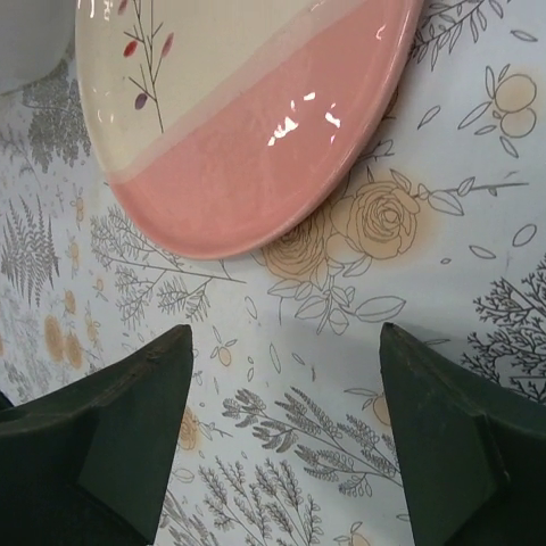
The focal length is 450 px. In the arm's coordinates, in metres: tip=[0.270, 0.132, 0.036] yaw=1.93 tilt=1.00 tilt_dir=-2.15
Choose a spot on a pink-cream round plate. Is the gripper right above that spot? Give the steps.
Pink-cream round plate: pixel (230, 110)
Spot straight below the gripper: (333, 322)
Error right in the image: about -0.045 m
Error up in the image: about 0.082 m
Image right, in the arm's axes = (cos(yaw), sin(yaw)) = (cos(1.93), sin(1.93)) = (-0.352, 0.936)
Image up, in the arm's axes = (-sin(yaw), cos(yaw)) = (-0.936, -0.352)
Move = error right * image right + error up * image up = -0.045 * (-0.352, 0.936) + 0.082 * (-0.936, -0.352) = (-0.061, -0.071) m
New position = tip + move = (0.270, 0.132) + (-0.061, -0.071) = (0.209, 0.061) m
Distance to move = sqrt((-0.061)^2 + (-0.071)^2) = 0.094 m
Lined up (within 0.02 m)? 0.094 >= 0.02, so no
